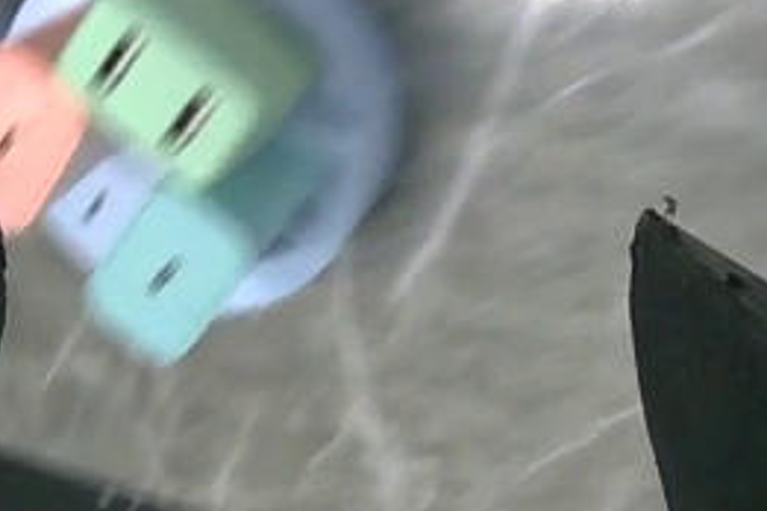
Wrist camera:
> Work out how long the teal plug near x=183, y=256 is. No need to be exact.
57 mm.
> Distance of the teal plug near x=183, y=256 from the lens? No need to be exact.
247 mm.
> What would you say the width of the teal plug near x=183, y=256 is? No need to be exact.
26 mm.
